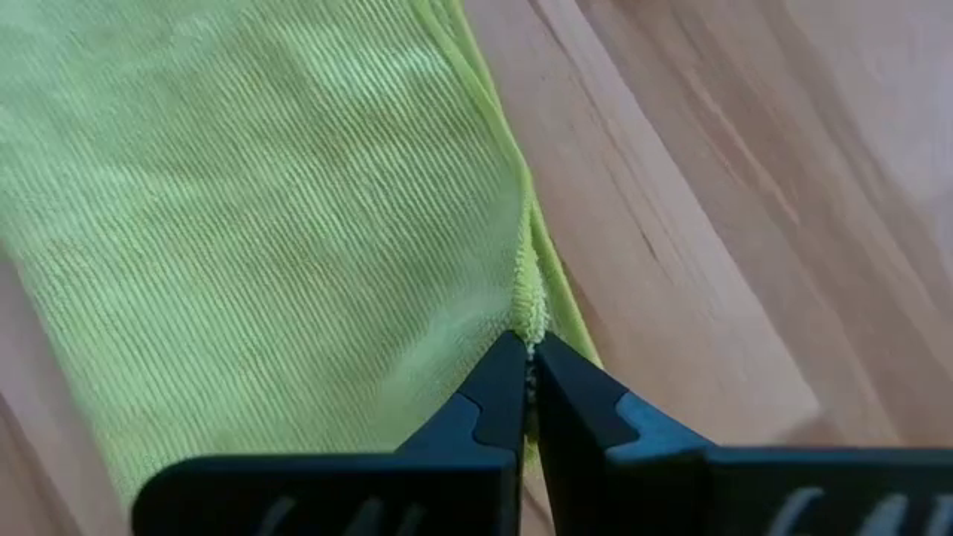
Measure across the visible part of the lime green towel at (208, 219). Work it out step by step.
True size ~ 14.7 cm
Edge pixels: (26, 285), (499, 114)
Size in pixels = sqrt((499 - 26)**2 + (285 - 114)**2) = 503 px
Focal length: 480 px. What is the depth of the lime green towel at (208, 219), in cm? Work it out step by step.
Depth = focal length * true size / size in pixels = 480 * 14.7 / 503 = 14.0 cm
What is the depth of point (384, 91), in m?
0.137
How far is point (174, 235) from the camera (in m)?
0.140
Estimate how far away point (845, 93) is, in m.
0.144
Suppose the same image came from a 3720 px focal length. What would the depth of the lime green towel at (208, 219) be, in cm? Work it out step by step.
Depth = focal length * true size / size in pixels = 3720 * 14.7 / 503 = 108.7 cm
